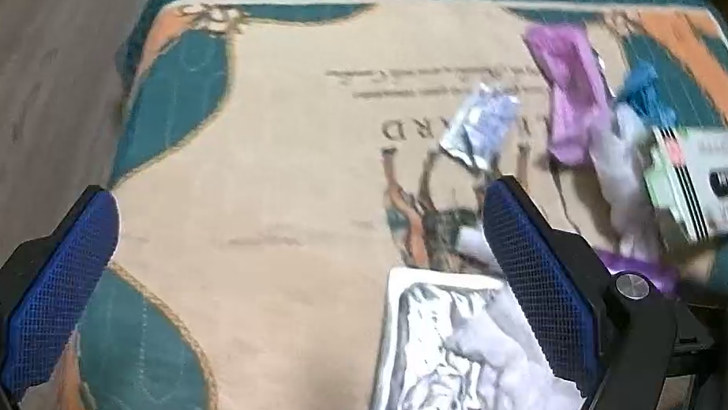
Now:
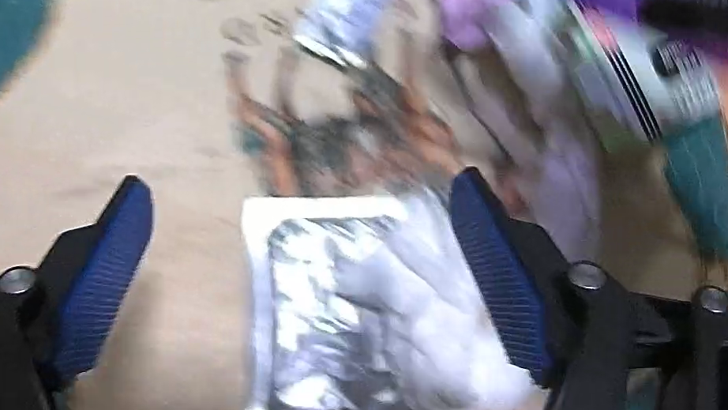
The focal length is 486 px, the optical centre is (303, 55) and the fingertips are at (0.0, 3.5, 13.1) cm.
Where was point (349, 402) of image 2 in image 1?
out of view
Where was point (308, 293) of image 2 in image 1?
[430, 343]
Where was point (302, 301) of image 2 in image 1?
[424, 349]
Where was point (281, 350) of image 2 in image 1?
[403, 386]
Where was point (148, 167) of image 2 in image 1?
[312, 230]
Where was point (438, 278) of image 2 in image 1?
[526, 340]
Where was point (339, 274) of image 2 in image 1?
[454, 331]
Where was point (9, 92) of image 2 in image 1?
[185, 147]
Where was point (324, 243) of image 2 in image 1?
[447, 306]
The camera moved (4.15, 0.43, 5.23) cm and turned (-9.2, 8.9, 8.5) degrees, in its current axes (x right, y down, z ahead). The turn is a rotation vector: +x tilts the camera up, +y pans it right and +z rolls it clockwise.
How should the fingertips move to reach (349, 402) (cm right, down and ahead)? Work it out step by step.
In image 1: out of view, so can't triangulate
Estimated depth: about 14.1 cm
Right of the camera: about 1.7 cm
Down from the camera: about 12.4 cm
From the fingertips = (right, down, depth) - fingertips = (1.7, 12.4, 14.1) - (0.0, 3.5, 13.1) = (1.7, 8.9, 1.0) cm
Between the fingers? no
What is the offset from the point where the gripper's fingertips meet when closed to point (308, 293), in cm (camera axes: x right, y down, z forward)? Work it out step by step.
In image 1: (430, 343)
Lens distortion: too large to triangulate
Estimated depth: about 16.3 cm
Right of the camera: about 0.2 cm
Down from the camera: about 8.7 cm
From the fingertips = (right, down, depth) - fingertips = (0.2, 8.7, 16.3) - (0.0, 3.5, 13.1) = (0.2, 5.2, 3.2) cm
Between the fingers? no
